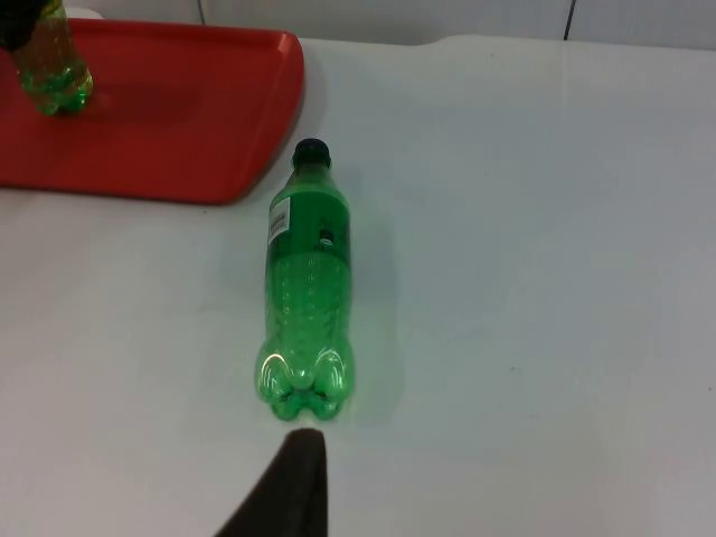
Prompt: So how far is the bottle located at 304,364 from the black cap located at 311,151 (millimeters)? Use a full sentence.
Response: As the crow flies, the bottle located at 304,364 to the black cap located at 311,151 is 208 mm.

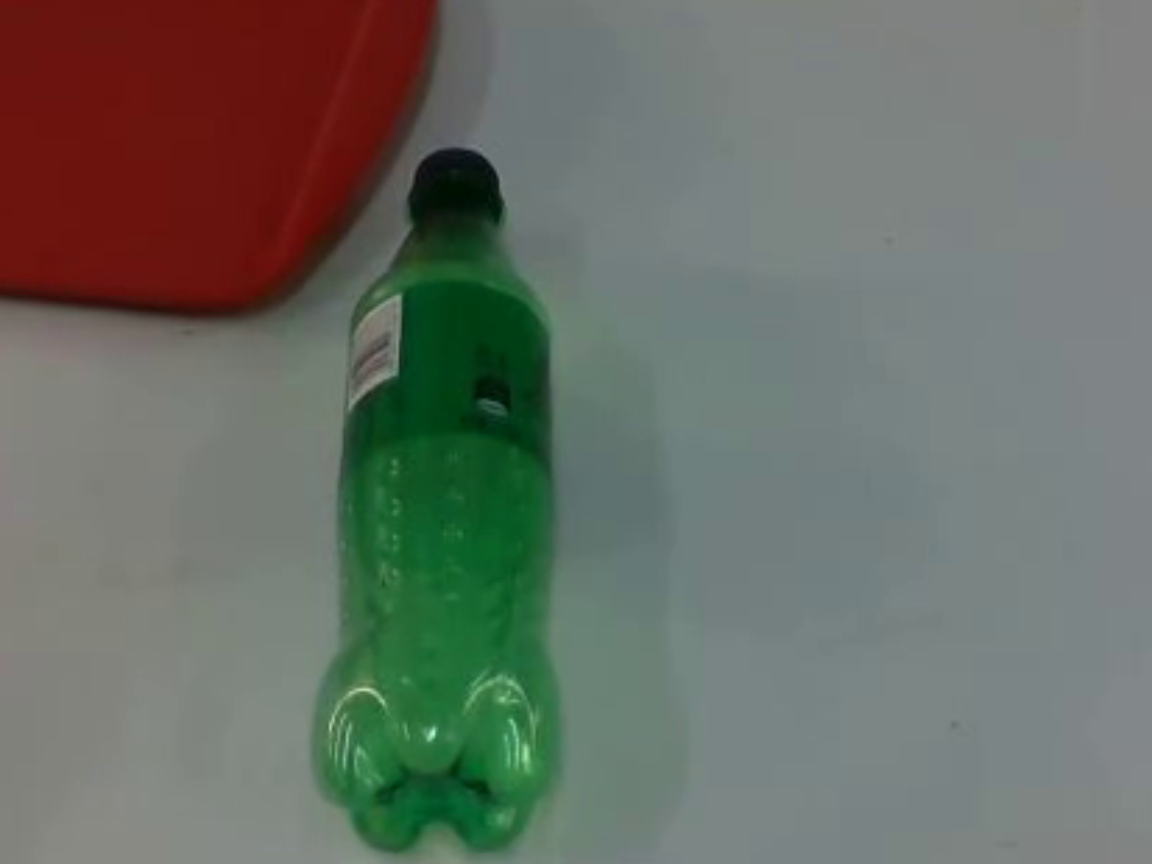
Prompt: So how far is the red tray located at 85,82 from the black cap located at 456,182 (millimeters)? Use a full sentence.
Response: As the crow flies, the red tray located at 85,82 to the black cap located at 456,182 is 186 mm.

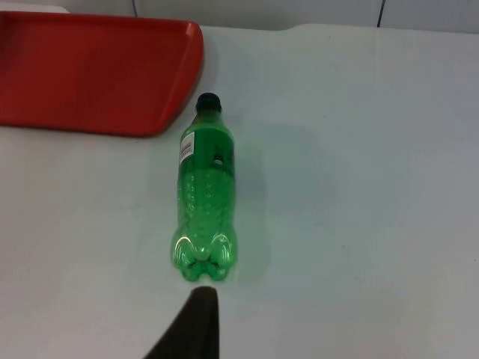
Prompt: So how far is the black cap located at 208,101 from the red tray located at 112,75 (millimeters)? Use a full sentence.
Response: As the crow flies, the black cap located at 208,101 to the red tray located at 112,75 is 182 mm.

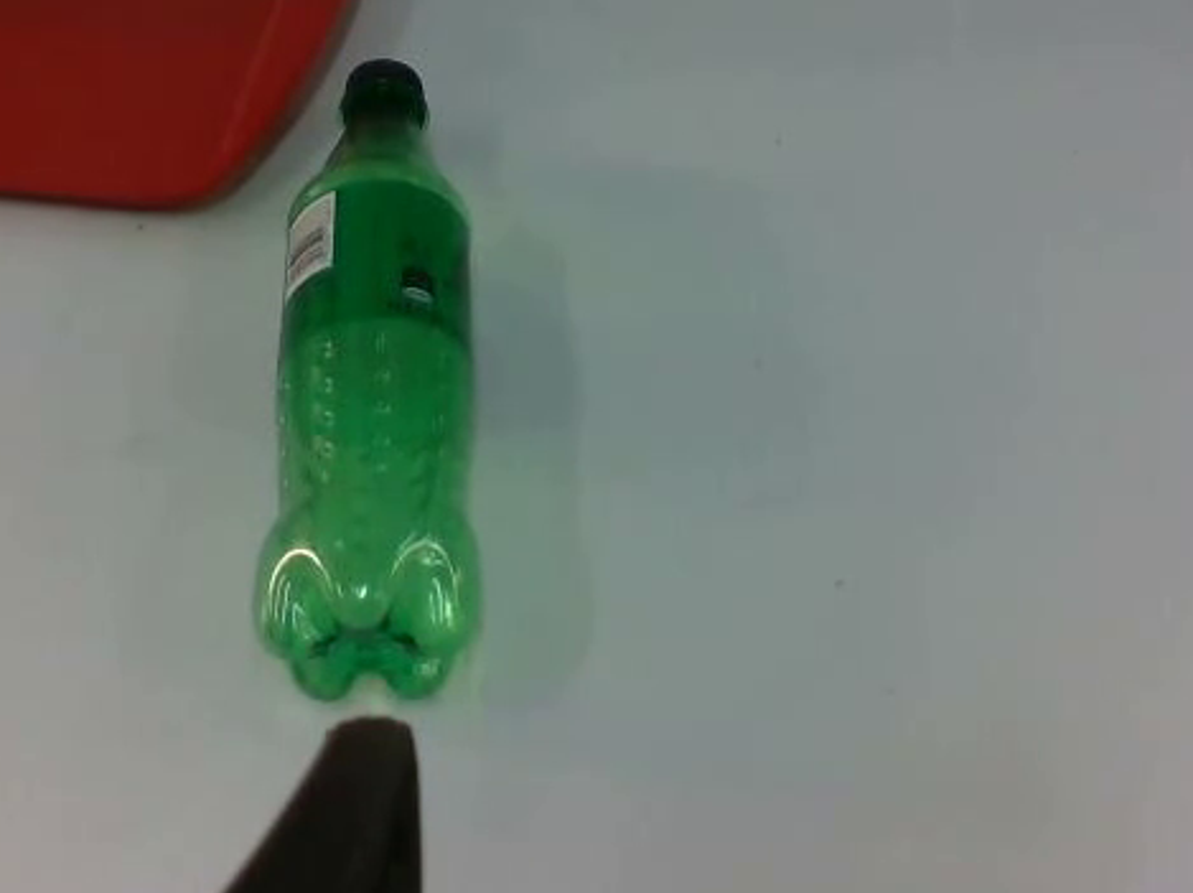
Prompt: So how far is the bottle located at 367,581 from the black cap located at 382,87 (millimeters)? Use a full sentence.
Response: As the crow flies, the bottle located at 367,581 to the black cap located at 382,87 is 211 mm.

